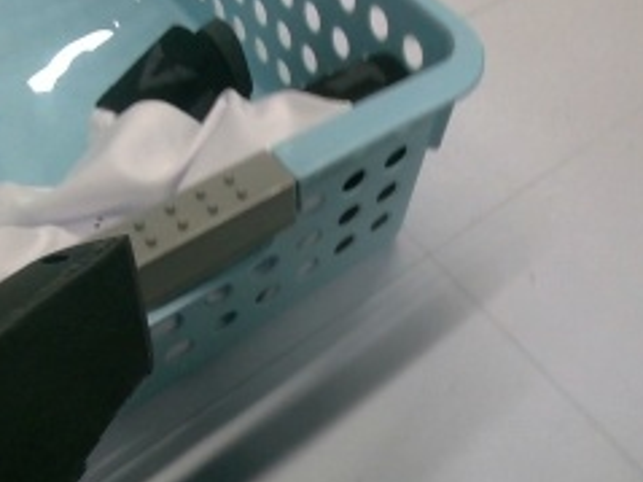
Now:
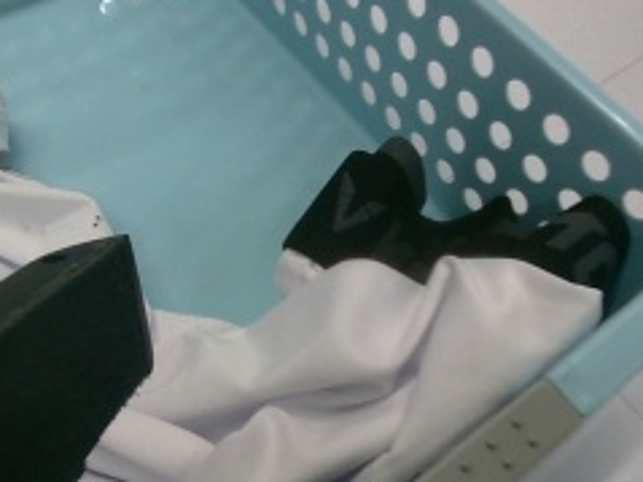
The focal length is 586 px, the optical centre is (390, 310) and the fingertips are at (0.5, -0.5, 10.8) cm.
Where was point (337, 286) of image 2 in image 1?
[125, 124]
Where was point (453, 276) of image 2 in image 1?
[228, 106]
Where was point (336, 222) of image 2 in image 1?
[141, 82]
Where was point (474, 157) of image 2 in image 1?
[300, 48]
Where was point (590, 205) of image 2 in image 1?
[374, 59]
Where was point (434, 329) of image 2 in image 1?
[204, 146]
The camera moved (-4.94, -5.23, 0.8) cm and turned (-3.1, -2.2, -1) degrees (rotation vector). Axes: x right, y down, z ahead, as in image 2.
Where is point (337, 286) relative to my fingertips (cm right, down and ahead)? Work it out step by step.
Match in image 1: (125, 124)
Lens distortion: small
With the camera's turn undone = (125, 124) rotated by (3.1, 2.2, 1) degrees = (150, 87)
Parallax in y = 87 - 286 = -199 px
Pixels from centre = 87 - 310 = -223 px
Depth = (focal length * move down - pixels from centre * move ahead) / parallax = (586 * (-5.23) - (-223) * 0.8) / (-199) = (-3064.78 - (-178.4)) / (-199) = -2886.38 / (-199) = 14.5 cm
Right of the camera = (x - centre x) * depth / focal length = (337 - 390) * 14.5 / 586 = -1.3 cm
Down from the camera = (y - centre y) * depth / focal length = (286 - 310) * 14.5 / 586 = -0.6 cm
From the fingertips = (right, down, depth) - fingertips = (-1.3, -0.6, 14.5) - (0.5, -0.5, 10.8) = (-1.8, -0.1, 3.7) cm
Between the fingers? no
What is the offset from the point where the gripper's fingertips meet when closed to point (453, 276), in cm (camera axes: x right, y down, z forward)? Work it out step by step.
Match in image 1: (228, 106)
Lens distortion: small
With the camera's turn undone = (228, 106) rotated by (3.1, 2.2, 1) degrees = (253, 69)
Parallax in y = 69 - 276 = -207 px
Pixels from centre = 69 - 310 = -241 px
Depth = (focal length * move down - pixels from centre * move ahead) / parallax = (586 * (-5.23) - (-241) * 0.8) / (-207) = (-3064.78 - (-192.8)) / (-207) = -2871.98 / (-207) = 13.9 cm
Right of the camera = (x - centre x) * depth / focal length = (453 - 390) * 13.9 / 586 = 1.5 cm
Down from the camera = (y - centre y) * depth / focal length = (276 - 310) * 13.9 / 586 = -0.8 cm
From the fingertips = (right, down, depth) - fingertips = (1.5, -0.8, 13.9) - (0.5, -0.5, 10.8) = (1.0, -0.3, 3.1) cm
Between the fingers? no
